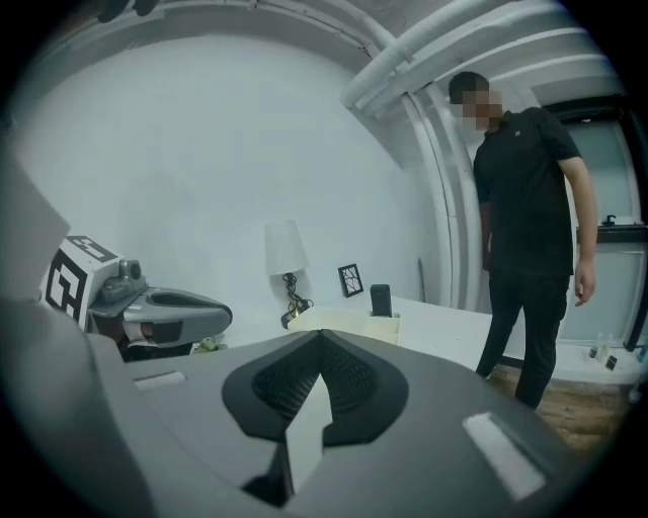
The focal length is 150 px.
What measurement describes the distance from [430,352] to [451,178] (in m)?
0.94

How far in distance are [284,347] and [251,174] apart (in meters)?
0.67

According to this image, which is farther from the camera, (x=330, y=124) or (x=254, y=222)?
(x=330, y=124)

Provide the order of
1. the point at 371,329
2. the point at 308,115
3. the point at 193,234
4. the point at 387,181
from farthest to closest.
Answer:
the point at 387,181 → the point at 308,115 → the point at 193,234 → the point at 371,329

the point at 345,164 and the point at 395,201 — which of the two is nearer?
the point at 345,164

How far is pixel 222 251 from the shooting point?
0.50m

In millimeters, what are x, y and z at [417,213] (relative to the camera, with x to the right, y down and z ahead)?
(752, -334, 1080)

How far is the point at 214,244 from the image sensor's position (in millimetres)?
489

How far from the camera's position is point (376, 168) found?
92.8 cm

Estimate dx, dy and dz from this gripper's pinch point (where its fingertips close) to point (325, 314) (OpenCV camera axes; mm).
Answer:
(14, 112, 311)

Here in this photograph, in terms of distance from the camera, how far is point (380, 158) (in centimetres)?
95.9

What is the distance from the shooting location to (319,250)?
705mm

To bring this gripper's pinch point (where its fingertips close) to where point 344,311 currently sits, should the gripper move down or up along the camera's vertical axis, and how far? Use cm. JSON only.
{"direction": "down", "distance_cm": 9.3}

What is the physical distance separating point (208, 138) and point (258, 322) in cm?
79.8

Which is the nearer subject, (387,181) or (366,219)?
(366,219)

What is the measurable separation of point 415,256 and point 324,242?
0.86 m

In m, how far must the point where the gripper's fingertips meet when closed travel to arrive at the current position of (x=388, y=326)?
0.26

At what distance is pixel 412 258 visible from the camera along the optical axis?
1.12m

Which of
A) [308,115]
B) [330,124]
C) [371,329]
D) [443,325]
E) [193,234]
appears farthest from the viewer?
[330,124]

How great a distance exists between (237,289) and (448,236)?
112.9cm

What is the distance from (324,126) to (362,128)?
1.178 feet

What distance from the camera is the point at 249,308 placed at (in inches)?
21.52

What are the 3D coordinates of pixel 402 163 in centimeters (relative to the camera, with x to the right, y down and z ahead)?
(65.6, -76.6, 106.6)

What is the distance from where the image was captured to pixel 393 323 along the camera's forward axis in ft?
0.98

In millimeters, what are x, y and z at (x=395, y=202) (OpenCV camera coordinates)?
(525, -386, 1016)

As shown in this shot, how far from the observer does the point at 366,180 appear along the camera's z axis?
87.2cm

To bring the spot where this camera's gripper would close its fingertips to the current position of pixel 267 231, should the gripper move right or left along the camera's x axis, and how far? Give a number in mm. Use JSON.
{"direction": "left", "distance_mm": 180}
